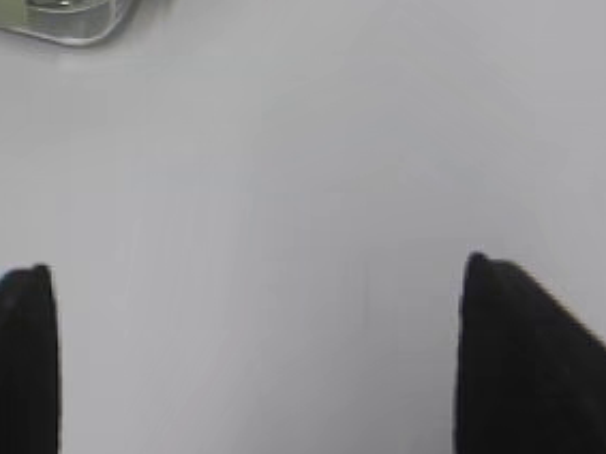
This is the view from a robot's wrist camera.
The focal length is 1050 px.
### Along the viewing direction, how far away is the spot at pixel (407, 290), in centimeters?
It's roughly 37.2 centimeters from the lens.

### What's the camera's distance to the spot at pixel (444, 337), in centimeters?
36.4 centimeters from the camera.

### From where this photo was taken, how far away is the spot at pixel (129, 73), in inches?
Looks like 16.4 inches.

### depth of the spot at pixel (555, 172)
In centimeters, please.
Roughly 39.7 centimeters from the viewpoint.

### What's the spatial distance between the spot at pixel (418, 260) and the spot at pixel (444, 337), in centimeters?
Best guess: 3.0 centimeters.

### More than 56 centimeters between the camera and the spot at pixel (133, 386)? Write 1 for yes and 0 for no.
0

